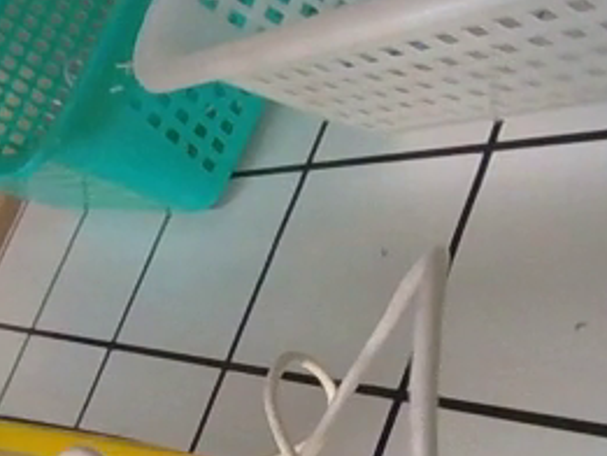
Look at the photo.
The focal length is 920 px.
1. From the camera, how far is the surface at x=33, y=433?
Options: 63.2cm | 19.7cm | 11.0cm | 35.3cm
19.7cm
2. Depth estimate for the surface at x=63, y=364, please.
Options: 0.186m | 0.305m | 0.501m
0.501m
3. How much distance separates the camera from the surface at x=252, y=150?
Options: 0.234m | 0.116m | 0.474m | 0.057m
0.474m
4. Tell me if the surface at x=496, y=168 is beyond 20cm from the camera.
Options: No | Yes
Yes
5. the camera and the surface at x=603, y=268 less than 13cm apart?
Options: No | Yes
No
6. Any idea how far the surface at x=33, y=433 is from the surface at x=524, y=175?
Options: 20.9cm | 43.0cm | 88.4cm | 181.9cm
20.9cm
